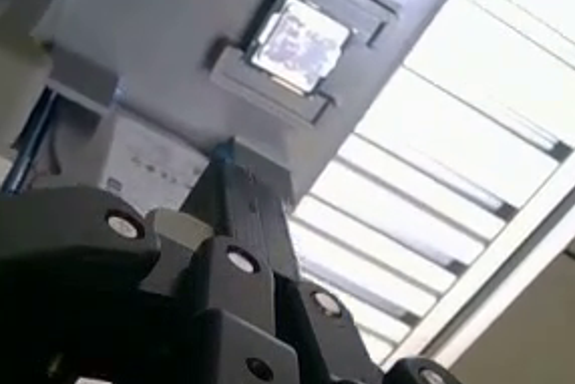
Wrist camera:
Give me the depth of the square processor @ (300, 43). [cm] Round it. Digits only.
34

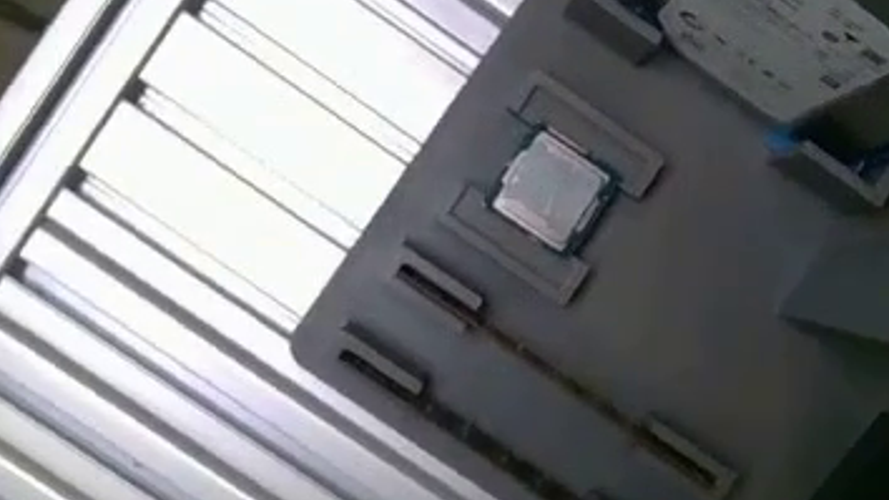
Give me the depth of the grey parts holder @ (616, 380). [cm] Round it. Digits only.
36

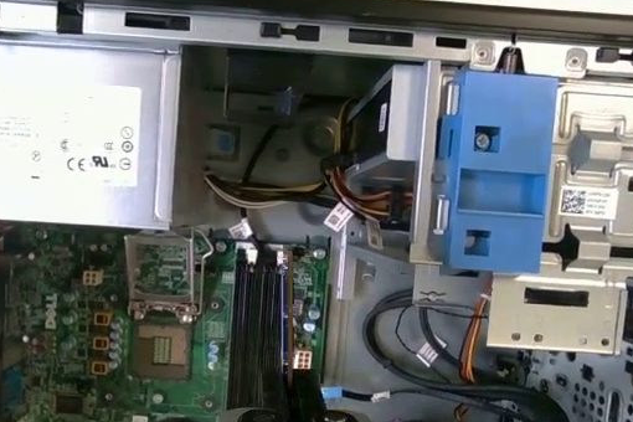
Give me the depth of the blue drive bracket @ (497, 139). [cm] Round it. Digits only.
20

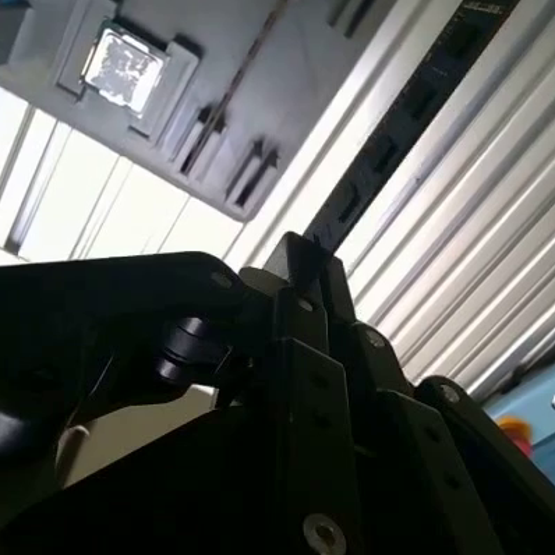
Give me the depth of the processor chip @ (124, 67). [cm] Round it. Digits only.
29

